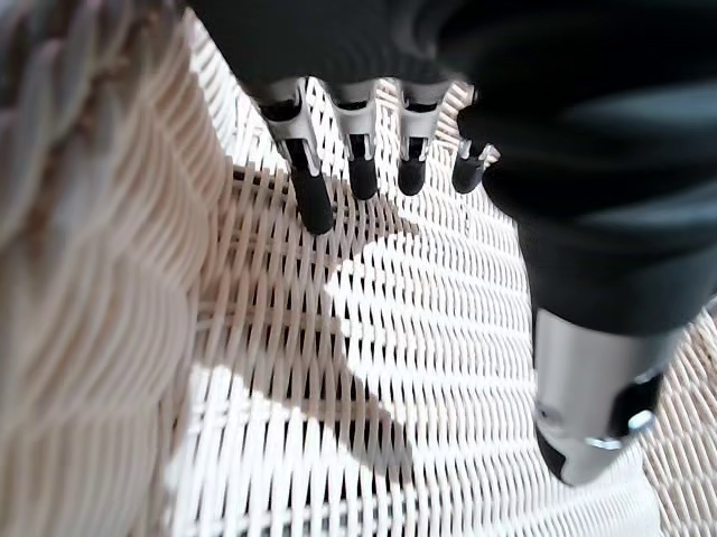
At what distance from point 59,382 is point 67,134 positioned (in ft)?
0.159

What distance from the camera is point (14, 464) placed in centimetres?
6.2

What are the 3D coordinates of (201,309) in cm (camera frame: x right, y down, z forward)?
(-6.5, 0.8, 13.8)

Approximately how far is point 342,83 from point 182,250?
75 millimetres

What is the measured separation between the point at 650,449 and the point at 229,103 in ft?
1.159

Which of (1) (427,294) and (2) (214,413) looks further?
(1) (427,294)

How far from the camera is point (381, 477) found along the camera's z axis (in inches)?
5.57

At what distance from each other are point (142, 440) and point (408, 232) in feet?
0.526

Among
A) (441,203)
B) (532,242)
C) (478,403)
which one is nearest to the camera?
(532,242)

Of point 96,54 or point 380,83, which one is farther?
point 380,83

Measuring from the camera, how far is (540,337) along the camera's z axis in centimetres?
7.2

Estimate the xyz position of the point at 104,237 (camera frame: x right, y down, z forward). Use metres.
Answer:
(-0.058, -0.011, 0.078)

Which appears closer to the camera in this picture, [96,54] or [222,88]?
[96,54]

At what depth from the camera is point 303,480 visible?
0.419ft

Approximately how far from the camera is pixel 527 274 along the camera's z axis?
6.7 cm

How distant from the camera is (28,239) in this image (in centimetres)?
6.1

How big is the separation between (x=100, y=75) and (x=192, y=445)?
10.7 centimetres

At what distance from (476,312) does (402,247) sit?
6.0cm

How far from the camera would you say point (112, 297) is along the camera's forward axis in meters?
0.083

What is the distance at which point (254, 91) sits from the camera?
0.094 meters

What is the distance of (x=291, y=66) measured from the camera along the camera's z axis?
0.249ft

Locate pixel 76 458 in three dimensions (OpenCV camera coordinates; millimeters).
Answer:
(-64, 37, 77)

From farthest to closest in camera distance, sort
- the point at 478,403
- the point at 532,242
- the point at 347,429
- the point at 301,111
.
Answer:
1. the point at 478,403
2. the point at 347,429
3. the point at 301,111
4. the point at 532,242
